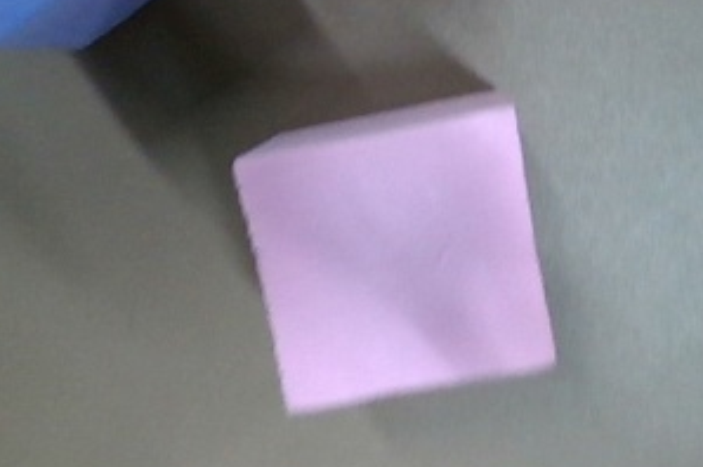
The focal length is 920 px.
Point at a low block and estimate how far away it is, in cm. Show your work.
Position in the image: (390, 220)
Opposite edges: (260, 277), (532, 228)
Size in the image = sqrt((532 - 260)**2 + (277 - 228)**2) = 276 px
Actual size ~ 6.1 cm
Depth = focal length * actual size / size in the image = 920 * 6.1 / 276 = 20.3 cm
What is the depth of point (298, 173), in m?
0.201
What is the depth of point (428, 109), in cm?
23.2
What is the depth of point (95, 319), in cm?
26.7
